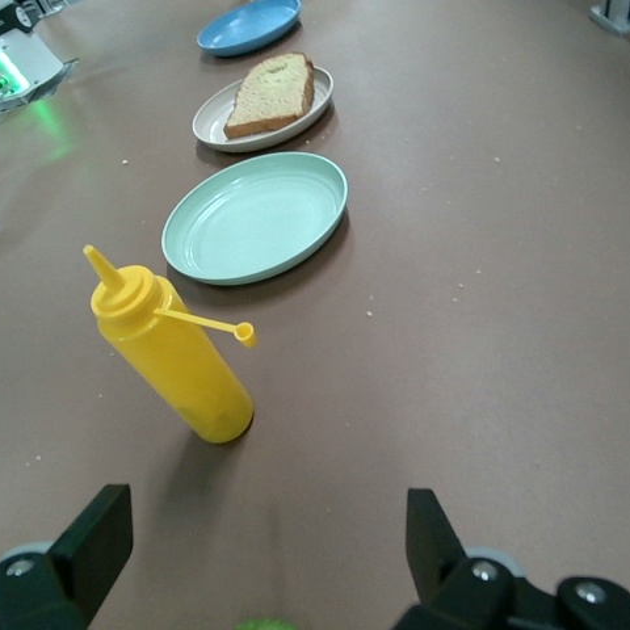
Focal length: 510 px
1. To tow the yellow squeeze bottle at (143, 318) further from the centre of the photo, which side of it should the rope be tied to, right or left?
left
2. If the arm jogs its gripper a bit to the right in the camera image, does that move it away from or toward the yellow squeeze bottle at (143, 318)?
away from
